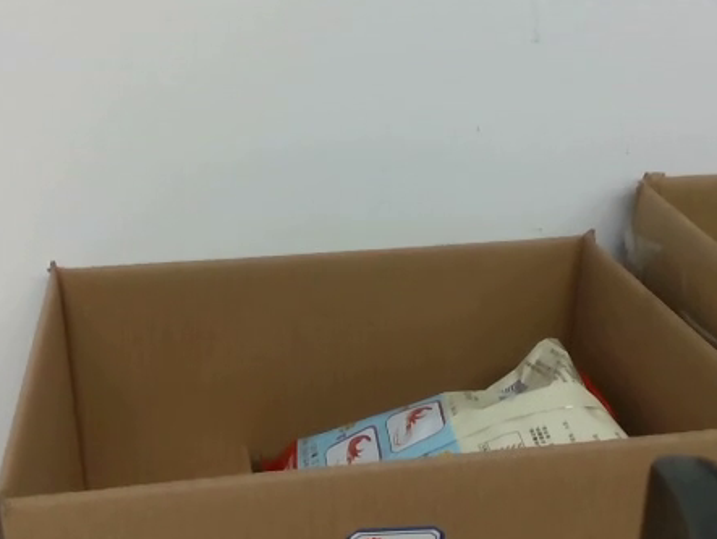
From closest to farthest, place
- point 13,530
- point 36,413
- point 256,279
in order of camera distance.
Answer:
1. point 13,530
2. point 36,413
3. point 256,279

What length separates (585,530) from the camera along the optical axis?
1.274 ft

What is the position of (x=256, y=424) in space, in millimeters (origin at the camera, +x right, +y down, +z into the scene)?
(-61, 92, 578)

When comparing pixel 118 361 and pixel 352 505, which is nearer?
pixel 352 505

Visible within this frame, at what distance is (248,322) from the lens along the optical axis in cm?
55.1

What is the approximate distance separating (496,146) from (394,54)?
8.1cm

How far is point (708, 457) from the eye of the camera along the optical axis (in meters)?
0.39

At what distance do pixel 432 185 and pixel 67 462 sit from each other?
24.9 cm

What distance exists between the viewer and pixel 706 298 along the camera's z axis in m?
0.48

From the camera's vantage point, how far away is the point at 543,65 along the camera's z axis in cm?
54.4

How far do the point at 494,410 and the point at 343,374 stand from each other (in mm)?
120

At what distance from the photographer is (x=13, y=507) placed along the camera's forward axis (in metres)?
0.33

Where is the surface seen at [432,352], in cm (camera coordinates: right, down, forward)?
(4.4, 4.9, 58.1)

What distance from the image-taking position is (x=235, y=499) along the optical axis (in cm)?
34.8

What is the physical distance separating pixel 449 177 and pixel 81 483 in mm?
271

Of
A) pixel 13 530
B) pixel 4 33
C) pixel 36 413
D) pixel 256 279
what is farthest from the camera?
pixel 256 279

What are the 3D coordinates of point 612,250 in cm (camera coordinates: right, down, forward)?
(15.4, -1.2, 59.8)

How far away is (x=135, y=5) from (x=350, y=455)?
253 millimetres

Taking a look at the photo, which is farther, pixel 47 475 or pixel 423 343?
pixel 423 343

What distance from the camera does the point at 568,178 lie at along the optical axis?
1.886ft

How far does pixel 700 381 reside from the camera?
0.45 meters

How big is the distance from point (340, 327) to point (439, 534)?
0.21 meters

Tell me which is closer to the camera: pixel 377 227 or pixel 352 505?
pixel 352 505
